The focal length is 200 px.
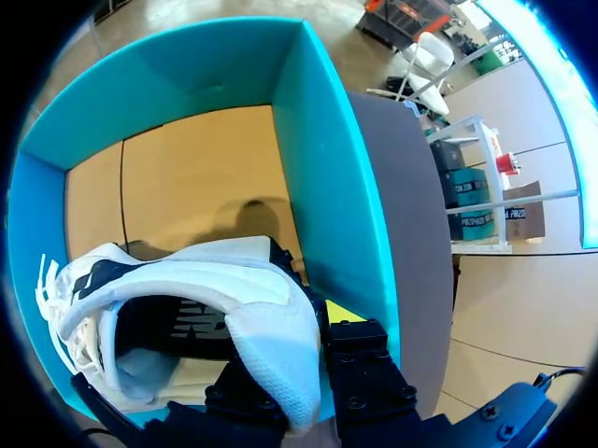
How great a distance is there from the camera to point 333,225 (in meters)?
0.143

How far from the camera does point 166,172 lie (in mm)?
173

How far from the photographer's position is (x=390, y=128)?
0.980ft

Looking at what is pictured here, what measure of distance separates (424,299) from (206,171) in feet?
1.301

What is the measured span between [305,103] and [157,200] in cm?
18.4

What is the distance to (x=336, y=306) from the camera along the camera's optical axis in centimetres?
10.7

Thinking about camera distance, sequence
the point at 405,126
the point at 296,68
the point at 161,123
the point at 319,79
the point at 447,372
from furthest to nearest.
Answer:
the point at 447,372 → the point at 405,126 → the point at 161,123 → the point at 296,68 → the point at 319,79

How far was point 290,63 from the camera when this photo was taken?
13.5 centimetres

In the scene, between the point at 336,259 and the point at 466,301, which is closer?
the point at 336,259

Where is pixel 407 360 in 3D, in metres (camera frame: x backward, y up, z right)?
(-0.291, -0.259, 0.189)

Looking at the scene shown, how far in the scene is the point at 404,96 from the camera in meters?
1.023

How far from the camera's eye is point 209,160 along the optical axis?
0.192m

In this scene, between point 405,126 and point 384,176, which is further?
point 405,126

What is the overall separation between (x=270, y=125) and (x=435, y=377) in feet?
2.186

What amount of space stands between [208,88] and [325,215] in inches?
7.26

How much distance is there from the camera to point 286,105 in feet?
0.561

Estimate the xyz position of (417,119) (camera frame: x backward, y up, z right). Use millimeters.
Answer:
(-335, 239, 229)

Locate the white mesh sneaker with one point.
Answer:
[234, 288]
